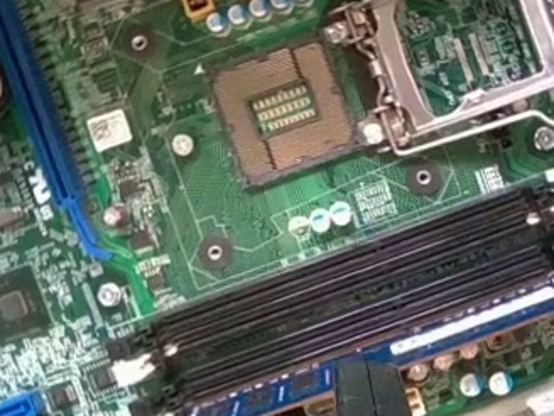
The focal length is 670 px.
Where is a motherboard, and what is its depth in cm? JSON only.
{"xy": [152, 166], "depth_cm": 22.7}
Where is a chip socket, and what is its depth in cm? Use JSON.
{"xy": [282, 110], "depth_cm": 22.6}
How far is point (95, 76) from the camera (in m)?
0.23
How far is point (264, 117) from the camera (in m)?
0.23
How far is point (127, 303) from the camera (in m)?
0.23
